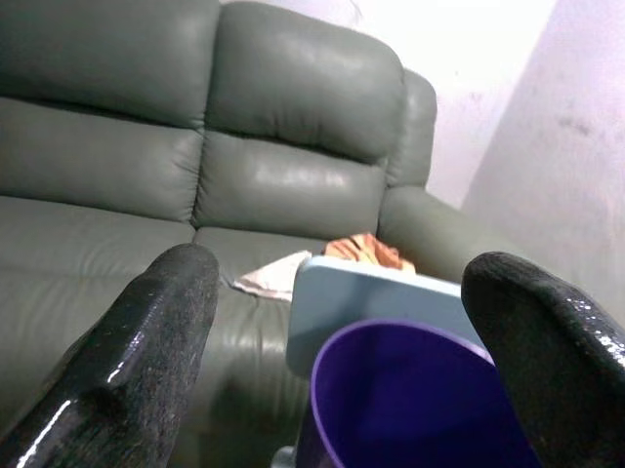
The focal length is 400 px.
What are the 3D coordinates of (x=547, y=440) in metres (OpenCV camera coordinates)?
(0.043, 0.038, 0.072)

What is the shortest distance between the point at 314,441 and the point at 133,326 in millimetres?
348

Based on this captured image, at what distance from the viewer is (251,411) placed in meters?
0.658

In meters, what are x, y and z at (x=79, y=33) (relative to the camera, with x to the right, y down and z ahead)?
(-0.528, -0.447, 0.892)

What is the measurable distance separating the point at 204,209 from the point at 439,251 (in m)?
0.588

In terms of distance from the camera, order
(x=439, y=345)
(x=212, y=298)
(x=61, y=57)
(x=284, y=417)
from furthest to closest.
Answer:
(x=61, y=57) > (x=284, y=417) > (x=439, y=345) > (x=212, y=298)

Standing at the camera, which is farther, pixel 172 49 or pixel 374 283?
pixel 172 49

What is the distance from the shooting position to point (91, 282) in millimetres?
707

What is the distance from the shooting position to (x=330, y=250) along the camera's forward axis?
3.136 feet

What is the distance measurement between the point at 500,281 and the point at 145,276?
73 mm

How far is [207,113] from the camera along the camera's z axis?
1.017m

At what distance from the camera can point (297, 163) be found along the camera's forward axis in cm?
106.9

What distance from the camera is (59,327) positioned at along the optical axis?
605mm

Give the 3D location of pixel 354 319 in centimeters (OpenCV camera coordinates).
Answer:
(5.5, 12.1, 55.3)

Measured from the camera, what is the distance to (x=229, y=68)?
0.983 meters

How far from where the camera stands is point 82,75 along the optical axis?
35.81 inches

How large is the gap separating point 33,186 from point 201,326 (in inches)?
40.32

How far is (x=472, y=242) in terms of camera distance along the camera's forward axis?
0.923m

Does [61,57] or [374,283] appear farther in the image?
[61,57]

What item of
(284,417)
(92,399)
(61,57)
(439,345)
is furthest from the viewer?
(61,57)

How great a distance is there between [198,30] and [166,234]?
0.502 meters

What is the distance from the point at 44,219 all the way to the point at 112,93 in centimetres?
33.2

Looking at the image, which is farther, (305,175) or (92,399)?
(305,175)
